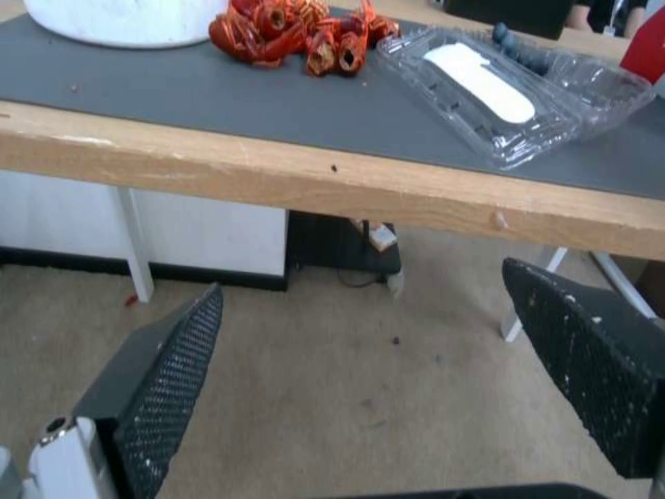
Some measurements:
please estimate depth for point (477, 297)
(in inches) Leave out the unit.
51.0
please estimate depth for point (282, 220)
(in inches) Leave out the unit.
41.1
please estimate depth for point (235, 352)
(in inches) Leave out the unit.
39.0
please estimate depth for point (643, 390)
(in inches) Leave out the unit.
2.6
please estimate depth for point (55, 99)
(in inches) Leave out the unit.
9.1
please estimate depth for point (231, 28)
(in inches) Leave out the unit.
12.1
